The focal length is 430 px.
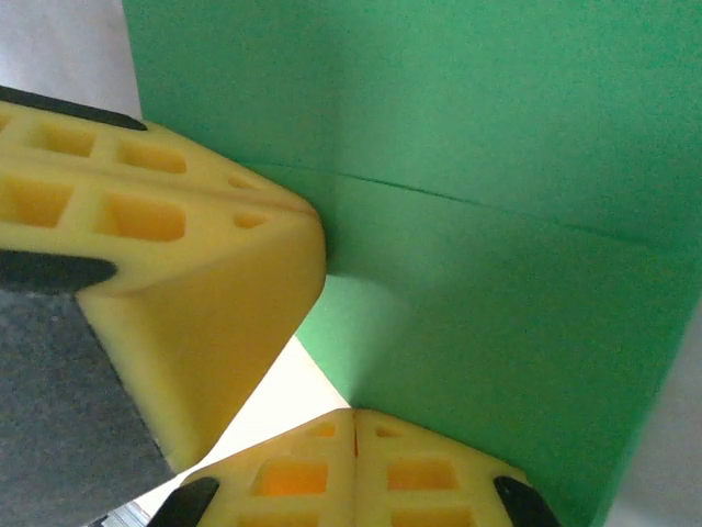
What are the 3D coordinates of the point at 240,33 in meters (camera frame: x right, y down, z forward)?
(-0.018, -0.038, 0.069)

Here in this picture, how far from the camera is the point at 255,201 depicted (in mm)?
69

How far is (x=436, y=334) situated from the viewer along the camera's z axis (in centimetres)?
7.1

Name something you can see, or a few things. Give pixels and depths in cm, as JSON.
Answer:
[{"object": "sheet", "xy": [494, 329], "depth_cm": 6.4}]

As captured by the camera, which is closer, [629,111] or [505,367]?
[629,111]

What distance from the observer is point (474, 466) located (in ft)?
0.219

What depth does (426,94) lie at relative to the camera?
5.7cm

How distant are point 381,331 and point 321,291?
1.3 cm

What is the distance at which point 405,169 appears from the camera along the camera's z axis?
0.063m

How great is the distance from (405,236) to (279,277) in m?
0.020

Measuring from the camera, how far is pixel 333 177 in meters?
0.070

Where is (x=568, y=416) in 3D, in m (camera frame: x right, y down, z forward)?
(0.032, 0.022, 0.062)

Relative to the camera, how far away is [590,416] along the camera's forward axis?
0.199 ft

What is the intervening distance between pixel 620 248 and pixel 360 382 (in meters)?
0.053

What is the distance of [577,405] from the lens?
0.200 ft

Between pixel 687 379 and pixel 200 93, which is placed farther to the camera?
pixel 200 93

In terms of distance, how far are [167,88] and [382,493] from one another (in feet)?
0.268
